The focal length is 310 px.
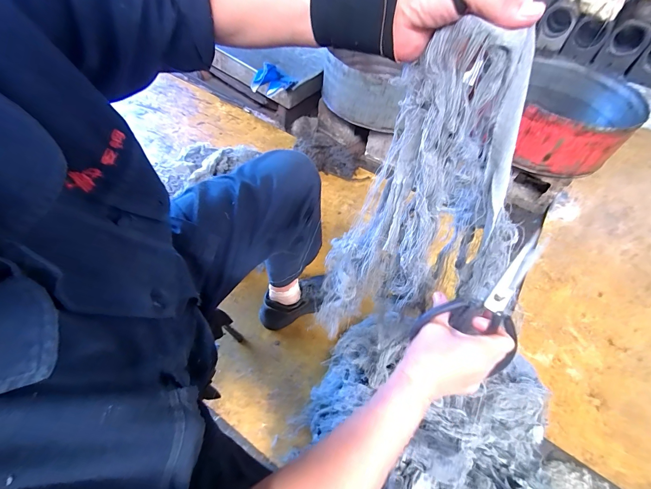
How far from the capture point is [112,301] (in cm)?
25.2

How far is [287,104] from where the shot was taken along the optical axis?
1343mm

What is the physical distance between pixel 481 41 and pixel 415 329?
11.21 inches

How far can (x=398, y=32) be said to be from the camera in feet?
0.867

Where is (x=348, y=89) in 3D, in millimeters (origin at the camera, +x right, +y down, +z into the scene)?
(86, -575, 1154)

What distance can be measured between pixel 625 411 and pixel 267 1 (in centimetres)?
120.3

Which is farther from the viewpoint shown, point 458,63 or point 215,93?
point 215,93

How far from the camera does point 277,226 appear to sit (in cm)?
55.9

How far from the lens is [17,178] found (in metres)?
0.162

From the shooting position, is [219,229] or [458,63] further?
[219,229]

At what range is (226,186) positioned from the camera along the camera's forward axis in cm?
54.6

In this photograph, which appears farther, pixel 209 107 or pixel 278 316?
pixel 209 107

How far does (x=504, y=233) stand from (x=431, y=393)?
0.696ft

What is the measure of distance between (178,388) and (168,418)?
25mm

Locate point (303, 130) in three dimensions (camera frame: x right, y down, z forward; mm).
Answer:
(-105, -533, 1450)

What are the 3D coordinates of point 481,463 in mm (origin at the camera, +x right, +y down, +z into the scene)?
(334, 471, 666)

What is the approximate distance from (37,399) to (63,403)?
12 millimetres

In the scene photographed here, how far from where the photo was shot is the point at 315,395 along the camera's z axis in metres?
0.749

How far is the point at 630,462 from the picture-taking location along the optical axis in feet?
2.420

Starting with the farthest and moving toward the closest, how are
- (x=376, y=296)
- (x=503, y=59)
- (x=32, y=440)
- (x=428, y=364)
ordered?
(x=376, y=296) > (x=428, y=364) > (x=503, y=59) > (x=32, y=440)

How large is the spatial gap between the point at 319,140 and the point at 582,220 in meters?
1.125

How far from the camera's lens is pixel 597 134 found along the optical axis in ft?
3.110

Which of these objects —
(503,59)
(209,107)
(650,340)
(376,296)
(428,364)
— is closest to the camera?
(503,59)
